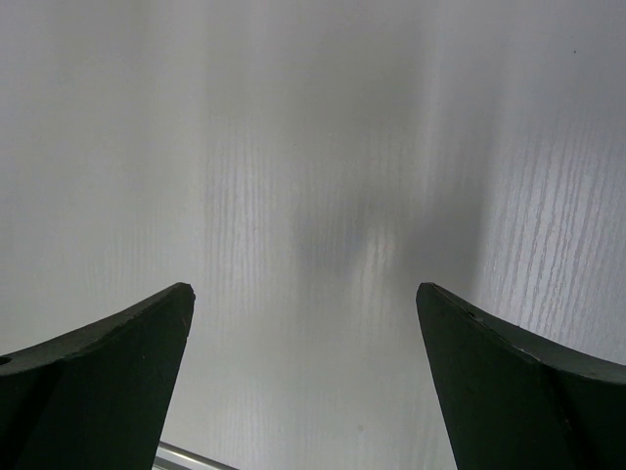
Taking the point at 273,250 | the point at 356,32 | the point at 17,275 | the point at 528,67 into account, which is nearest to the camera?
the point at 528,67

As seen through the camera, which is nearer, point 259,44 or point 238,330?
point 259,44

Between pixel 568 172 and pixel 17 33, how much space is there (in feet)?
1.141

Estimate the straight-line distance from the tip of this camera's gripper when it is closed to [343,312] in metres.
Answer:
0.072

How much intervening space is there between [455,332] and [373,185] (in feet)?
0.338

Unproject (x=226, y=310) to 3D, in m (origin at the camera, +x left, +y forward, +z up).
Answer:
(0.054, 0.241, -0.046)

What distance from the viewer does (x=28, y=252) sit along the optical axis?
0.295 m

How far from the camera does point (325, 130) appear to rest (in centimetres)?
20.0

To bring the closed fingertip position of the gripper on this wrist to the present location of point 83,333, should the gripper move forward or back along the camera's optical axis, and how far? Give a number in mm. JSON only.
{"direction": "back", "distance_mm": 54}

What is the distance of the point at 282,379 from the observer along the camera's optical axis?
0.236 m

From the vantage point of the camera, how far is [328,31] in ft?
0.627

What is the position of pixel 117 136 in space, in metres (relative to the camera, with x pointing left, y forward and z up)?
(0.126, 0.246, 0.066)

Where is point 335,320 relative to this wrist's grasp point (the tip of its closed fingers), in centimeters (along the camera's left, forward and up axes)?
(-1.6, 6.8, -2.6)

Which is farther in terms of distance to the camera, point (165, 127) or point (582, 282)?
point (165, 127)

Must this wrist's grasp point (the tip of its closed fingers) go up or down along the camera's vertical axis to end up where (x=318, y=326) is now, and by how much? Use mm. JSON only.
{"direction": "down", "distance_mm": 31}

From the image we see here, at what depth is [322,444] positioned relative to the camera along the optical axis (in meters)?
0.235

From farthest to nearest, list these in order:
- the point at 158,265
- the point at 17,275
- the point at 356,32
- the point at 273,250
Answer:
the point at 17,275 > the point at 158,265 > the point at 273,250 > the point at 356,32

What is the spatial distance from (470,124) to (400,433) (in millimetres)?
169

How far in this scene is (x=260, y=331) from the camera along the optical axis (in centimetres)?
23.5

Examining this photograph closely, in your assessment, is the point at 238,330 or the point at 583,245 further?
the point at 238,330

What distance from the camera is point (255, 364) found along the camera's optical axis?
24.1 centimetres

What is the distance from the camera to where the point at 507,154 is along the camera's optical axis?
0.174 meters

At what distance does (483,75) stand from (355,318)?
0.136 m

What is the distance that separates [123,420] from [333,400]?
0.152 meters

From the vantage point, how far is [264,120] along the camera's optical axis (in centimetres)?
21.1

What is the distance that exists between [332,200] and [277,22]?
97mm

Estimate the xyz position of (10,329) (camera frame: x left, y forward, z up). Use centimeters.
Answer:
(25.6, 32.0, -7.7)
